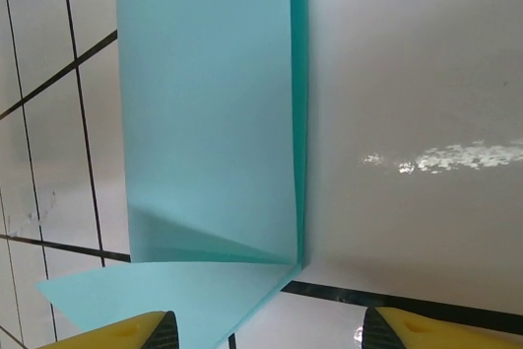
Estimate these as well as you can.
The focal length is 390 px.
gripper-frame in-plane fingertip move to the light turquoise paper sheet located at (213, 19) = left 1.8 centimeters / up 6.5 centimeters
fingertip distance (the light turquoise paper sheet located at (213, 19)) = 9.4 centimeters
